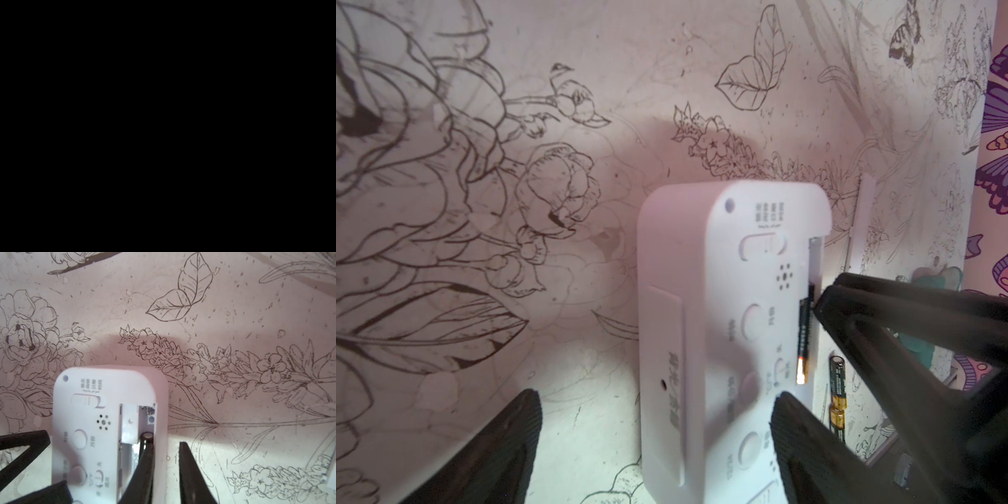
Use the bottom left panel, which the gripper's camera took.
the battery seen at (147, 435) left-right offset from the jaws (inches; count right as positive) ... -0.5
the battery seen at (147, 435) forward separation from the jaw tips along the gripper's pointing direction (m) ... 0.007
